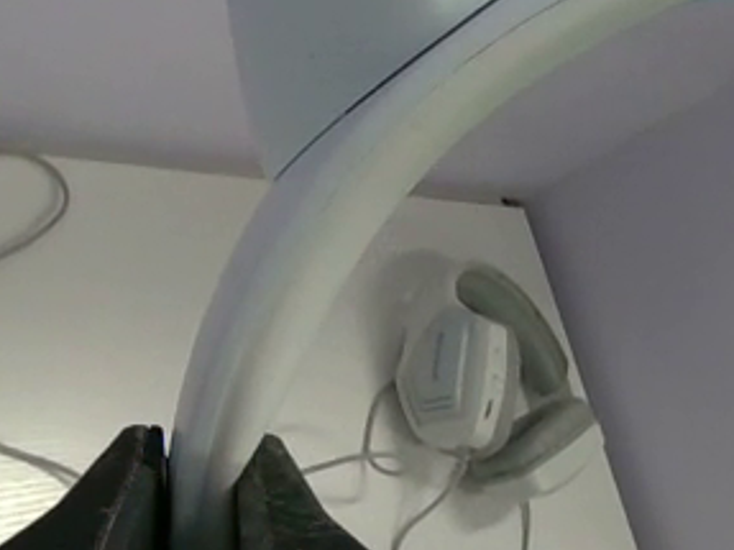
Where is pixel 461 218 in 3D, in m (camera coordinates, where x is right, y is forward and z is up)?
(0.085, 0.948, 0.051)

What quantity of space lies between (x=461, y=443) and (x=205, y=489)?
0.627 metres

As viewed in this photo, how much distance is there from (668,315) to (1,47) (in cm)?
64.1

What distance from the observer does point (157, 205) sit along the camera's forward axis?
2.273ft

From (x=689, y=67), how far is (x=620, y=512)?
1.288 ft

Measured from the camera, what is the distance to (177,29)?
57.6 centimetres

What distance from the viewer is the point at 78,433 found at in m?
0.578

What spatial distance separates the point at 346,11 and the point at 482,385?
62.1cm

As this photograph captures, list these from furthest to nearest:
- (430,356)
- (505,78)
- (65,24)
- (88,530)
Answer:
(430,356) > (65,24) > (505,78) > (88,530)

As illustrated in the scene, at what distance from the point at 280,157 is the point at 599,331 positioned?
2.925ft

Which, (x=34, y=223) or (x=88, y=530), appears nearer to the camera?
(x=88, y=530)

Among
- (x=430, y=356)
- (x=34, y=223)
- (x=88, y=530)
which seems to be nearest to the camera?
(x=88, y=530)

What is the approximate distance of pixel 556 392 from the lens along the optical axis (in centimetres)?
86.5

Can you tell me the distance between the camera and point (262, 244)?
12.1cm

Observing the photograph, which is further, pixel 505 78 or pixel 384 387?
pixel 384 387

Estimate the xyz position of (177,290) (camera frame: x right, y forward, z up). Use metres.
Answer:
(-0.130, 0.676, -0.011)

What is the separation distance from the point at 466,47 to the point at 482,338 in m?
0.636

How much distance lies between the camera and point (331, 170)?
118 mm

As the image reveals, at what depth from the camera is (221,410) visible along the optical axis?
11.9 centimetres

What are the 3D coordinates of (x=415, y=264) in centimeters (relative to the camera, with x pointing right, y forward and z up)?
(3.9, 86.9, 0.8)

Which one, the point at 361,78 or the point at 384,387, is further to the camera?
the point at 384,387

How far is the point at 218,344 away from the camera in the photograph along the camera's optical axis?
12.0 centimetres

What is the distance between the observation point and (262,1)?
0.436ft
